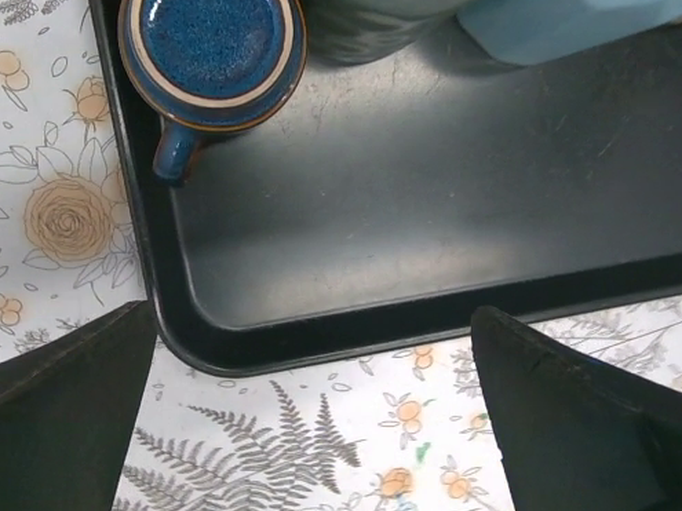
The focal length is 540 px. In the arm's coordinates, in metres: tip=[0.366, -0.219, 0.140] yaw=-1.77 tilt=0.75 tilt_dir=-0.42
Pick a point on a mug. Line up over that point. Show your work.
Mug: pixel (212, 36)
Where the gripper would land: (267, 252)
Error right in the image ≈ -0.024 m
Error up in the image ≈ 0.081 m
Image right, in the arm's axes = (cos(yaw), sin(yaw)) = (cos(-1.77), sin(-1.77)) = (-0.198, -0.980)
Image up, in the arm's axes = (-sin(yaw), cos(yaw)) = (0.980, -0.198)
Move = error right × image right + error up × image up = -0.024 × (-0.198, -0.980) + 0.081 × (0.980, -0.198) = (0.084, 0.007) m
Target = tip + move = (0.366, -0.219) + (0.084, 0.007) = (0.450, -0.212) m
Length of the move = √(0.084² + 0.007²) = 0.084 m
Lined up already (within 0.02 m)? 0.084 ≥ 0.02, so no
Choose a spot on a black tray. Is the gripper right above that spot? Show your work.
Black tray: pixel (425, 188)
Where the gripper would land: (267, 252)
Error right in the image ≈ 0.079 m
Error up in the image ≈ 0.030 m
Image right, in the arm's axes = (cos(yaw), sin(yaw)) = (cos(-1.77), sin(-1.77)) = (-0.198, -0.980)
Image up, in the arm's axes = (-sin(yaw), cos(yaw)) = (0.980, -0.198)
Move = error right × image right + error up × image up = 0.079 × (-0.198, -0.980) + 0.030 × (0.980, -0.198) = (0.014, -0.083) m
Target = tip + move = (0.366, -0.219) + (0.014, -0.083) = (0.380, -0.302) m
Length of the move = √(0.014² + (-0.083)²) = 0.084 m
Lined up (within 0.02 m)? 0.084 ≥ 0.02, so no
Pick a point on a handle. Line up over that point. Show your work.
Handle: pixel (179, 142)
Where the gripper would land: (267, 252)
Error right in the image ≈ -0.038 m
Error up in the image ≈ 0.050 m
Image right, in the arm's axes = (cos(yaw), sin(yaw)) = (cos(-1.77), sin(-1.77)) = (-0.198, -0.980)
Image up, in the arm's axes = (-sin(yaw), cos(yaw)) = (0.980, -0.198)
Move = error right × image right + error up × image up = -0.038 × (-0.198, -0.980) + 0.050 × (0.980, -0.198) = (0.057, 0.027) m
Target = tip + move = (0.366, -0.219) + (0.057, 0.027) = (0.423, -0.192) m
Length of the move = √(0.057² + 0.027²) = 0.063 m
Lined up already (within 0.02 m)? 0.063 ≥ 0.02, so no
